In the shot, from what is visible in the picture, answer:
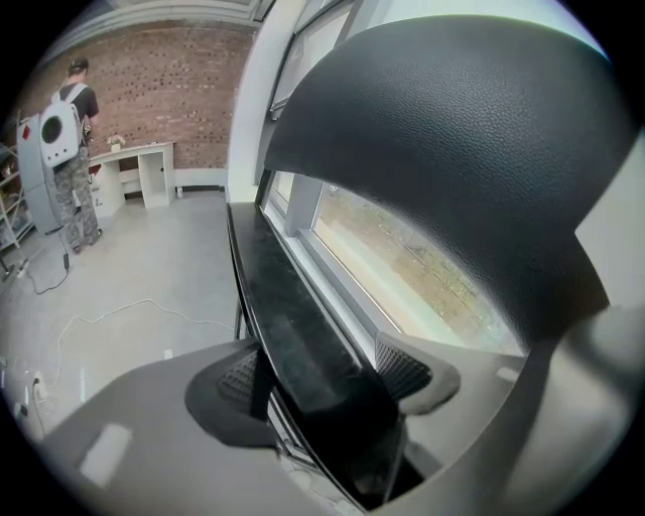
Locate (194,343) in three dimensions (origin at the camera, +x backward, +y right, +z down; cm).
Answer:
(-54.3, -62.0, 39.3)

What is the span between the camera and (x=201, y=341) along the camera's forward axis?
0.563 meters

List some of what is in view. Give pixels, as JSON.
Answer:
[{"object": "person", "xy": [76, 151]}, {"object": "brick wall", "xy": [171, 91]}]

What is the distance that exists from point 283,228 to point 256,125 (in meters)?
1.022

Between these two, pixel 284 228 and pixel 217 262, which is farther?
pixel 217 262

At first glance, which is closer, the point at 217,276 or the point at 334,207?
the point at 334,207

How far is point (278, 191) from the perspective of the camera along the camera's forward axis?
1.007m

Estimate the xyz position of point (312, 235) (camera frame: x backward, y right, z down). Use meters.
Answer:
(-0.738, -0.055, -0.126)

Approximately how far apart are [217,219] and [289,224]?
3.410ft

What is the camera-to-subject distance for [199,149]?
141.9 cm

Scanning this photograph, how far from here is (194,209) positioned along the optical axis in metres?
1.310

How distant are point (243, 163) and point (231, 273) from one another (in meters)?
0.966

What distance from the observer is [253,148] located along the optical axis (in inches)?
42.06

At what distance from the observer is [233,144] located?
95.7 centimetres

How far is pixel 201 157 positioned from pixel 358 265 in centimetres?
248.0

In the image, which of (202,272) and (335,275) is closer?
(335,275)

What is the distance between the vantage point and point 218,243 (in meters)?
1.044

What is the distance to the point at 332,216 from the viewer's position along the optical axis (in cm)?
75.0
